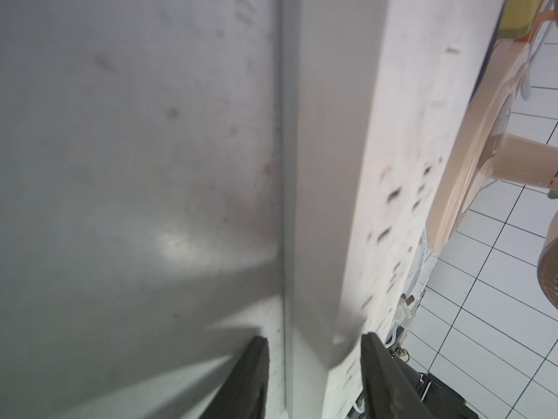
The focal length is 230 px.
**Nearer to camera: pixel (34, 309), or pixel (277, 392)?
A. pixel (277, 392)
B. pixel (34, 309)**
B

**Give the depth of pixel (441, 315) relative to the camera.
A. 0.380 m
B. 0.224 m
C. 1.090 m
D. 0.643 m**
D

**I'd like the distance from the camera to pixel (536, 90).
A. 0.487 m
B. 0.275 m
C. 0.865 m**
A

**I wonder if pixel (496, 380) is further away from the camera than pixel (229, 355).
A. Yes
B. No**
A

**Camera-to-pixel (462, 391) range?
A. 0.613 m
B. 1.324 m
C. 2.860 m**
A

